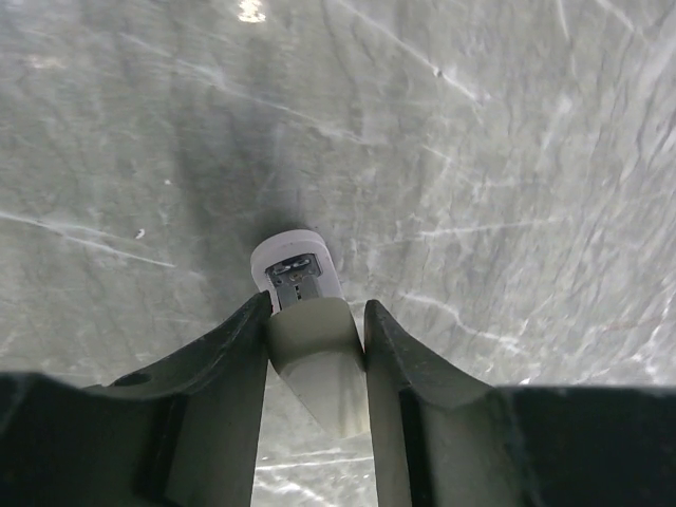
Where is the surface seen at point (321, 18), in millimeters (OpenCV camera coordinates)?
(-4, -71, 123)

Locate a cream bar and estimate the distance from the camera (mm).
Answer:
(317, 359), 124 mm

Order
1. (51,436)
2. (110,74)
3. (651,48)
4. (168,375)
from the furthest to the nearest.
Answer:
(651,48), (110,74), (168,375), (51,436)

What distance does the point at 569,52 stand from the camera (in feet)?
0.51

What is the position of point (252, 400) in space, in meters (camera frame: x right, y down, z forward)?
(-0.022, 0.038, 0.109)

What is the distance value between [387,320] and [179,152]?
0.08m

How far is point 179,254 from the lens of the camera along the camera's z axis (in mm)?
153

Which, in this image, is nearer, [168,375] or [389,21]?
[168,375]

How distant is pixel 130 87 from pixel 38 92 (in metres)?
0.02

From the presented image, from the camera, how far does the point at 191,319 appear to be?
172mm

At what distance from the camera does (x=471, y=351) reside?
252 millimetres

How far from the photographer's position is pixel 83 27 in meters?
0.11

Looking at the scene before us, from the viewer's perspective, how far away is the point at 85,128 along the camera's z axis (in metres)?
0.12

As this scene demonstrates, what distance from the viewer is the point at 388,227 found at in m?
0.18

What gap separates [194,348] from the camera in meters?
0.09

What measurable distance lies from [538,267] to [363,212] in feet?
0.39

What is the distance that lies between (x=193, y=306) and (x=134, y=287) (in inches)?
0.95

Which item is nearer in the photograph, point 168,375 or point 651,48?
point 168,375
